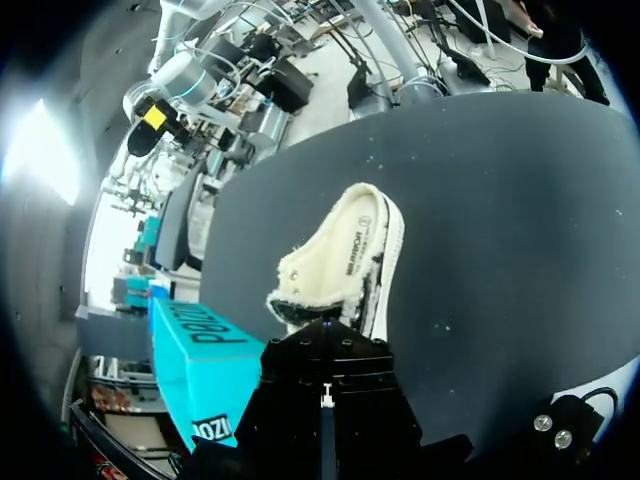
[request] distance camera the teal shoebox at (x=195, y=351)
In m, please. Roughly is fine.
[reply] 0.22
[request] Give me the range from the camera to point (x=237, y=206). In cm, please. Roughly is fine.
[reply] 52
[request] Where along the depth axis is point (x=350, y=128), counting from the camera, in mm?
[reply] 329
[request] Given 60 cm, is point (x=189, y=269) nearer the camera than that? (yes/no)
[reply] no
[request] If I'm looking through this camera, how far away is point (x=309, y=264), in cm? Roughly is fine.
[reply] 21
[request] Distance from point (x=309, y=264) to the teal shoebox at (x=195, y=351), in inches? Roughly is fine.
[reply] 8
